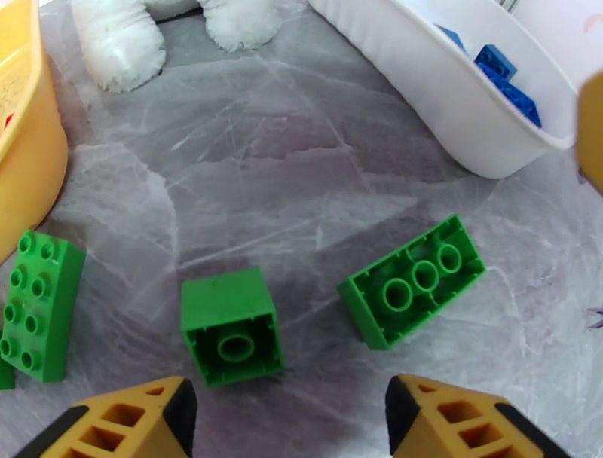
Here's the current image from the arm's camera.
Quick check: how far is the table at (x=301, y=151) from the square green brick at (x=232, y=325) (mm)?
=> Around 94 millimetres.
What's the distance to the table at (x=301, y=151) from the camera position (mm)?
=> 157 millimetres from the camera.
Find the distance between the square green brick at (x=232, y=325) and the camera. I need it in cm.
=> Roughly 10.6 centimetres.
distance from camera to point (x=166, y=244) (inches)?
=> It's roughly 5.2 inches from the lens.
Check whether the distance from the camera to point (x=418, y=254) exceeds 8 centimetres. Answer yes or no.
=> yes
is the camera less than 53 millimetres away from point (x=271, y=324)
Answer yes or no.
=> no
